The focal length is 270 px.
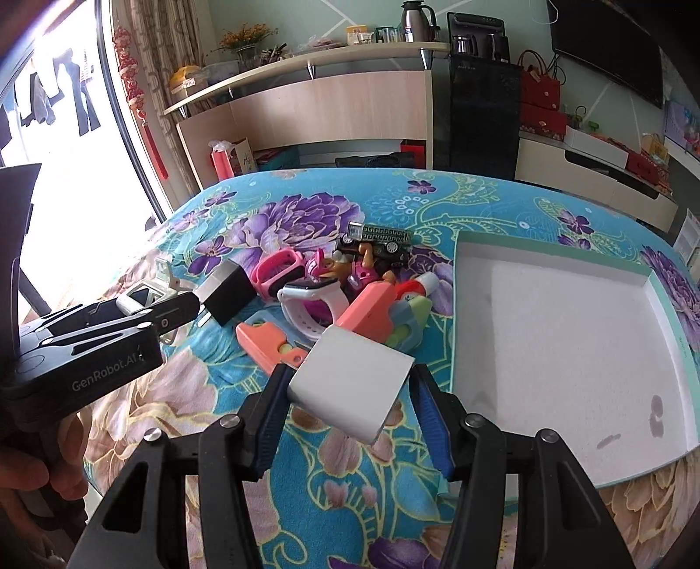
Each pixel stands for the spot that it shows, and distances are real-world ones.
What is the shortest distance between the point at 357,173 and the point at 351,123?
3.627ft

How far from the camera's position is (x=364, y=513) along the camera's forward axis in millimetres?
122

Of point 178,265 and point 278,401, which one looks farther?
point 178,265

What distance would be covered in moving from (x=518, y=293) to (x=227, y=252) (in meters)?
0.337

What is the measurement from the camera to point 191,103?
1.052 m

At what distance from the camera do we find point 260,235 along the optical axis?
33.1cm

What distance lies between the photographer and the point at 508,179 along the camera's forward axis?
1.039 meters

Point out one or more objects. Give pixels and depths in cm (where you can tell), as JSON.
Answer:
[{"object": "shallow box", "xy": [665, 307]}, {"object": "toy truck", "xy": [385, 239], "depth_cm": 25.2}]

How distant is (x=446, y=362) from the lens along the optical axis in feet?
0.611

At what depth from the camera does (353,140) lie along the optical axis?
1.451 metres

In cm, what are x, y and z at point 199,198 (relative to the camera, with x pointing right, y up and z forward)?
(-31.9, 22.0, 47.9)

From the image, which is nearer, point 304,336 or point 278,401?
point 278,401

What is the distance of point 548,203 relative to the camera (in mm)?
308

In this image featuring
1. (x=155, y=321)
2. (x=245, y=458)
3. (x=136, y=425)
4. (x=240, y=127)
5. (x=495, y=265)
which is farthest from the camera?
(x=240, y=127)

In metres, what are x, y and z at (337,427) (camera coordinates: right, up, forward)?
(-0.004, -0.049, 0.096)

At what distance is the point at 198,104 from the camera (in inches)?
43.43

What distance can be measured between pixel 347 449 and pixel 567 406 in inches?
6.45

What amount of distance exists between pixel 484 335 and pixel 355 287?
11.4cm
